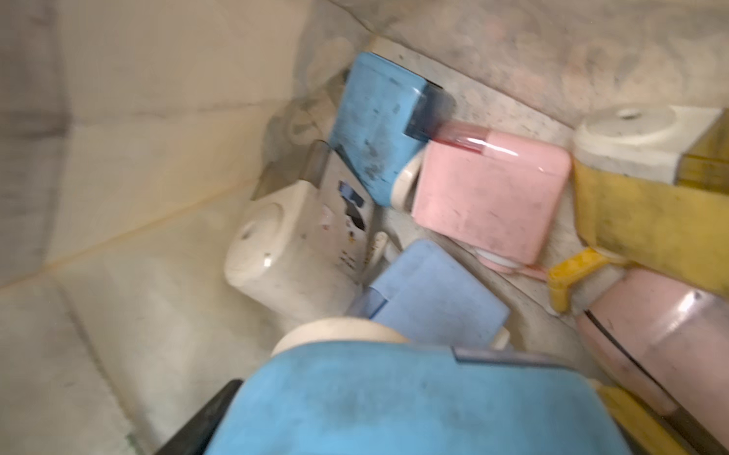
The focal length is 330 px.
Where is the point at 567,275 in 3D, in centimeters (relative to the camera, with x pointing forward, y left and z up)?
(18.4, -11.9, -2.6)

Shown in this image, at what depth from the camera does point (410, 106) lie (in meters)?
0.187

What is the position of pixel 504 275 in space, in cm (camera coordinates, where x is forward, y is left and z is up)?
(21.6, -9.6, -3.0)

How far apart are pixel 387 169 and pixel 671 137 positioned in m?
0.136

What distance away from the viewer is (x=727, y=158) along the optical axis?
0.109 metres

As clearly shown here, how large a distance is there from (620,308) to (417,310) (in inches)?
4.13

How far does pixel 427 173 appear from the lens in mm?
189

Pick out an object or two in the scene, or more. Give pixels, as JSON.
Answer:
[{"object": "blue sharpener", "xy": [413, 442]}]

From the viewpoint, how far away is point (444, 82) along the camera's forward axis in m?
0.210

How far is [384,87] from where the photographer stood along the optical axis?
0.192 meters

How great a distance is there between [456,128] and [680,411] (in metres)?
0.166

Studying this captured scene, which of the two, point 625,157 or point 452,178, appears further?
point 452,178

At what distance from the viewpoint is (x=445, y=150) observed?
0.592 feet

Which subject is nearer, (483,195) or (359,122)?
(483,195)

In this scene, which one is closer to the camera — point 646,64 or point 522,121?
point 646,64

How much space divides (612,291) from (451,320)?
0.091m

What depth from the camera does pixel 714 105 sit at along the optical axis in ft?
0.399

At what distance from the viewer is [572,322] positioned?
0.201 meters
